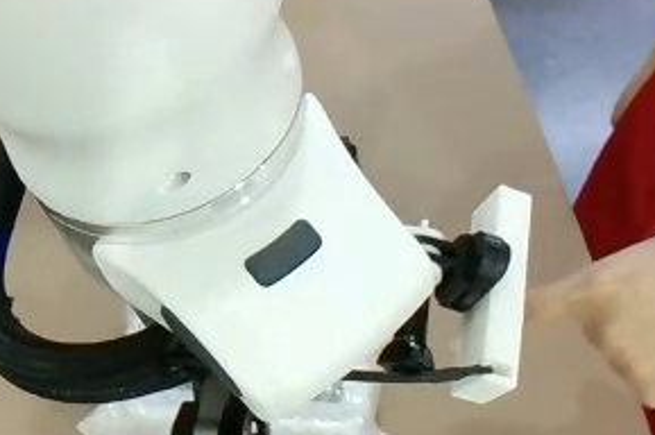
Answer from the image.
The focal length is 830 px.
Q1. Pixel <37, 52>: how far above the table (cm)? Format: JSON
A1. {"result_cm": 36.0}

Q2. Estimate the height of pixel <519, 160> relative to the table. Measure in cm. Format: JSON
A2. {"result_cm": 0.0}

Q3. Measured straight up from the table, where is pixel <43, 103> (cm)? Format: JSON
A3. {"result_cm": 34.5}

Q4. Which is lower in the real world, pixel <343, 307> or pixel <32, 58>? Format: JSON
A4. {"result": "pixel <343, 307>"}

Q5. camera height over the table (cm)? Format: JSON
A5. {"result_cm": 47.5}

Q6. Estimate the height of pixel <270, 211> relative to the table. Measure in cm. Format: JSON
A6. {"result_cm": 29.3}

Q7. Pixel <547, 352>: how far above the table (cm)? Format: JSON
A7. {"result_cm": 0.0}

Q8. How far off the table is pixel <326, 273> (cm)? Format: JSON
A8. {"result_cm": 28.7}

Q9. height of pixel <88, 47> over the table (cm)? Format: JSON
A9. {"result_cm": 36.1}

